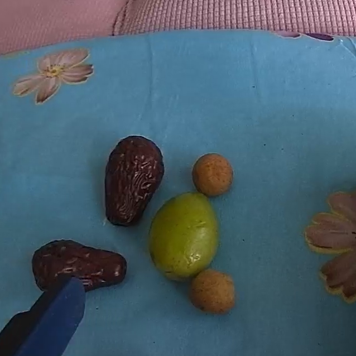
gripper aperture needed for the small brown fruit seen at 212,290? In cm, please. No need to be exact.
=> roughly 2 cm
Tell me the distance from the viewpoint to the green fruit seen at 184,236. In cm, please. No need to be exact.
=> roughly 17 cm
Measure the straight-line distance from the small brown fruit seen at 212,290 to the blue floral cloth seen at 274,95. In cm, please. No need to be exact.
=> roughly 16 cm
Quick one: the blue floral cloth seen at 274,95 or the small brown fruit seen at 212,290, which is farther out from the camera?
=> the blue floral cloth
